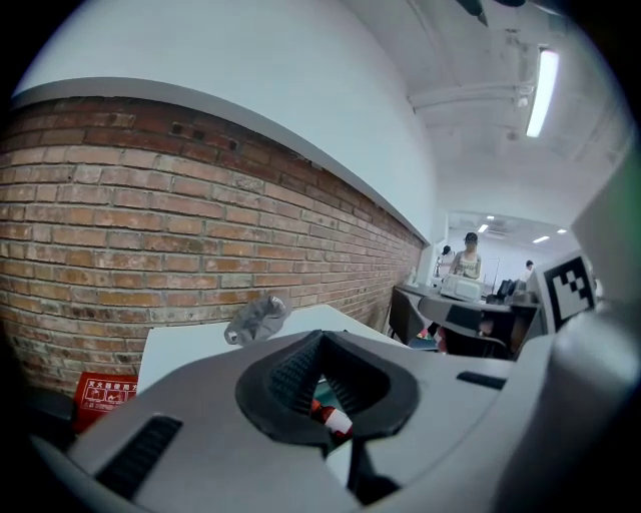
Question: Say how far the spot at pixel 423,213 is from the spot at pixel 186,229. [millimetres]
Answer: distance from the spot at pixel 423,213 to the spot at pixel 186,229 is roughly 2102 millimetres

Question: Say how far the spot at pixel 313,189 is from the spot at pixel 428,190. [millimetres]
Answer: distance from the spot at pixel 313,189 to the spot at pixel 428,190 is roughly 1904 millimetres

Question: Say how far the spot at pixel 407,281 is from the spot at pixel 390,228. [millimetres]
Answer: distance from the spot at pixel 407,281 to the spot at pixel 390,228 is roughly 947 millimetres

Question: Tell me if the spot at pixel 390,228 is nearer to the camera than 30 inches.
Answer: No.

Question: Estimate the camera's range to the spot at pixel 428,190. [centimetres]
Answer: Seen from the camera, the spot at pixel 428,190 lies at a depth of 169.4 centimetres.

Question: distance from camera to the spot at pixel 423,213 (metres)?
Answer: Measured from the camera, the spot at pixel 423,213 is 1.588 metres away.

